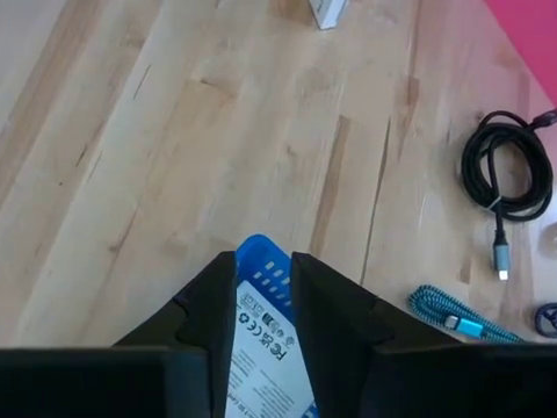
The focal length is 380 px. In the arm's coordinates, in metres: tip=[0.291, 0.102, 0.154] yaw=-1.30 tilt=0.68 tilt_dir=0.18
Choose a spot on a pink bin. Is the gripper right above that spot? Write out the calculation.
Pink bin: at (555, 28)
Where the gripper would land: (233, 305)
Gap right in the picture ≈ 0.284 m
Gap up in the picture ≈ 0.238 m
Picture right, in the arm's axes = (cos(yaw), sin(yaw)) = (cos(-1.30), sin(-1.30)) = (0.267, -0.964)
Picture up, in the arm's axes = (-sin(yaw), cos(yaw)) = (0.964, 0.267)
Move = gap right * picture right + gap up * picture up = 0.284 * (0.267, -0.964) + 0.238 * (0.964, 0.267) = (0.305, -0.210) m
New position = tip + move = (0.291, 0.102) + (0.305, -0.210) = (0.596, -0.108) m
Distance to move = sqrt(0.305^2 + (-0.210)^2) = 0.370 m
Lined up (within 0.02 m)? 0.370 >= 0.02, so no
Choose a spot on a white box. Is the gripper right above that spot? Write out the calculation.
White box: at (325, 21)
Where the gripper would land: (233, 305)
Gap right in the picture ≈ 0.081 m
Gap up in the picture ≈ 0.248 m
Picture right, in the arm's axes = (cos(yaw), sin(yaw)) = (cos(-1.30), sin(-1.30)) = (0.267, -0.964)
Picture up, in the arm's axes = (-sin(yaw), cos(yaw)) = (0.964, 0.267)
Move = gap right * picture right + gap up * picture up = 0.081 * (0.267, -0.964) + 0.248 * (0.964, 0.267) = (0.261, -0.012) m
New position = tip + move = (0.291, 0.102) + (0.261, -0.012) = (0.552, 0.090) m
Distance to move = sqrt(0.261^2 + (-0.012)^2) = 0.261 m
Lined up (within 0.02 m)? 0.261 >= 0.02, so no
